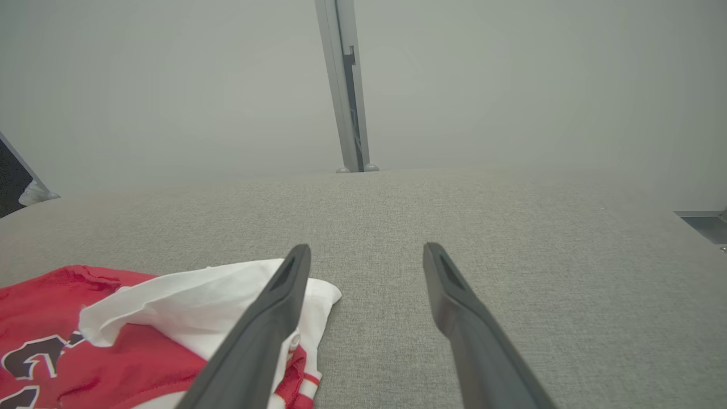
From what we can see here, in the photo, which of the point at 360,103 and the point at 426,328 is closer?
the point at 426,328

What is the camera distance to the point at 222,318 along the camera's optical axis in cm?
16.6

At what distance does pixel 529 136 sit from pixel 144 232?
74.4 cm

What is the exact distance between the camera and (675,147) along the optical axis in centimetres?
60.9

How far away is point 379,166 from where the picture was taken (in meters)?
0.730

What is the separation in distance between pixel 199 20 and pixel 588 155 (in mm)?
900

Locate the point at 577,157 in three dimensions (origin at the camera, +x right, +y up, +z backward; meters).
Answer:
(0.509, 0.166, -0.654)

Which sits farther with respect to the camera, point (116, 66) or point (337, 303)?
point (116, 66)

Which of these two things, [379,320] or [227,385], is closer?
[227,385]

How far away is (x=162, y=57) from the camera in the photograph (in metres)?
0.599

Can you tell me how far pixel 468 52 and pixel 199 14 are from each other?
0.541 meters

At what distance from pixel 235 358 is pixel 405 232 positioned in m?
0.236

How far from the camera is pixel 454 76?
582mm

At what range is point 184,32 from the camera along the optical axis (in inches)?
22.30

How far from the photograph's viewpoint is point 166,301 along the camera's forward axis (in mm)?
152

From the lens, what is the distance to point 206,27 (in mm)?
559

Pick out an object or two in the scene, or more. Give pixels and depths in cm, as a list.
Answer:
- garment (113, 351): 15.7 cm

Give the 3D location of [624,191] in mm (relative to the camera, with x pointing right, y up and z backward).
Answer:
(307, 42, -320)
